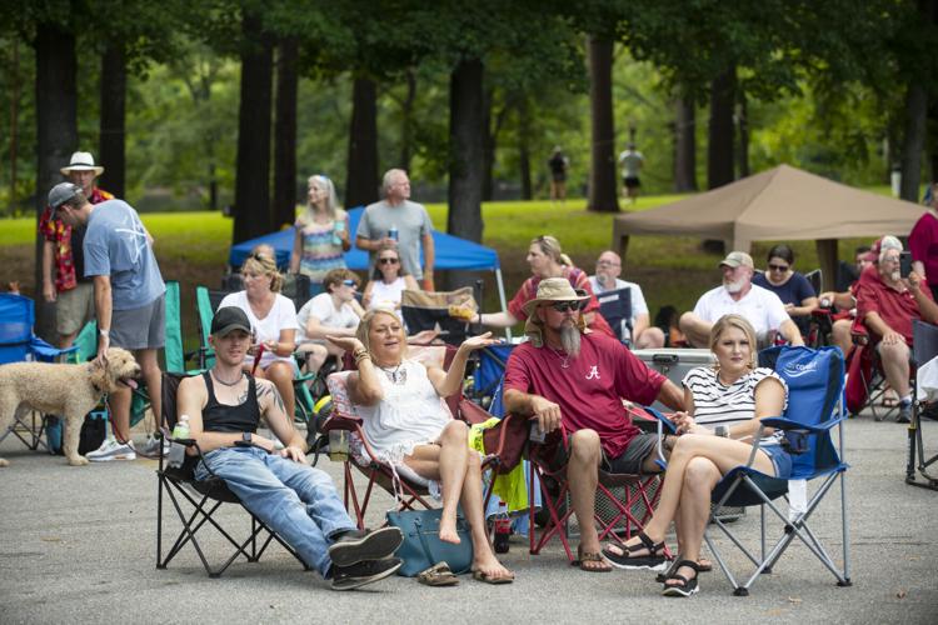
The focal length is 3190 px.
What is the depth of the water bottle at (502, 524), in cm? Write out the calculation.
Edges: (503, 501), (503, 554)
Physical size: about 23.7 cm
Size in the image = 554 - 501 = 53 px
Distance = focal length * physical size / size in the image = 3190 * 23.7 / 53 = 1426.5 cm
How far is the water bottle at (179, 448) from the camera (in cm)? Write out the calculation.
Edges: (184, 414), (175, 468)
Physical size: about 22.6 cm
Size in the image = sqrt((184 - 175)^2 + (468 - 414)^2) = 55 px
Distance = focal length * physical size / size in the image = 3190 * 22.6 / 55 = 1310.8 cm
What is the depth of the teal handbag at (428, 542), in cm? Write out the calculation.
Edges: (387, 523), (467, 523)
Physical size: about 33.2 cm
Size in the image = 467 - 387 = 80 px
Distance = focal length * physical size / size in the image = 3190 * 33.2 / 80 = 1323.9 cm
